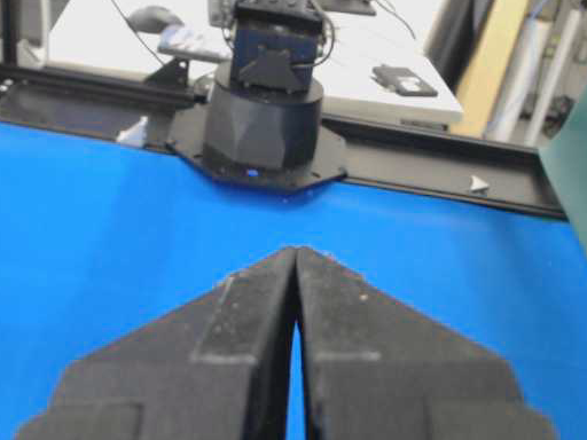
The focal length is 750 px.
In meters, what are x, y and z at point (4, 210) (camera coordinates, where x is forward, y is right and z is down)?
(0.658, -0.255, -0.009)

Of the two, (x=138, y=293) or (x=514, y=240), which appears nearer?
(x=138, y=293)

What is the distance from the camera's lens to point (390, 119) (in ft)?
3.917

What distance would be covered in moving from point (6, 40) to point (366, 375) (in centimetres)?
93.2

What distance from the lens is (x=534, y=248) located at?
787 mm

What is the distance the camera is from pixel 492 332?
0.652 metres

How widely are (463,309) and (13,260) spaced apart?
0.390m

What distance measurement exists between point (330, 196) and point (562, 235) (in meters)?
0.262

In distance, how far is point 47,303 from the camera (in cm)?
56.8

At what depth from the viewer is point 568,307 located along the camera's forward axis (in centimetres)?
70.6

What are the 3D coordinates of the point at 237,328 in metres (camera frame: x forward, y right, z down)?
(0.103, -0.008, 0.015)

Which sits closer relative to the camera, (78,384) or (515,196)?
(78,384)

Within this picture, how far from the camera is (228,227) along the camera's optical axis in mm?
711

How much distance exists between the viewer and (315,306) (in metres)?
0.113

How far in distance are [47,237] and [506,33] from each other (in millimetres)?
2281

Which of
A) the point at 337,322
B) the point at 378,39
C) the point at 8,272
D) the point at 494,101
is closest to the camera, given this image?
the point at 337,322

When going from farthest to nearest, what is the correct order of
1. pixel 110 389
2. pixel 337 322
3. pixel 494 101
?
pixel 494 101 > pixel 337 322 > pixel 110 389

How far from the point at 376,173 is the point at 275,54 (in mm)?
185

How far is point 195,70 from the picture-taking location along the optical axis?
1.073 metres

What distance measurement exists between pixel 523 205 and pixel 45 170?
52.2 cm

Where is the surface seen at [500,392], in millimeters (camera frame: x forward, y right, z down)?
(80, 22, 19)

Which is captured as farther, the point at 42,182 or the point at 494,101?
the point at 494,101

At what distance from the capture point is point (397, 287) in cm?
68.1
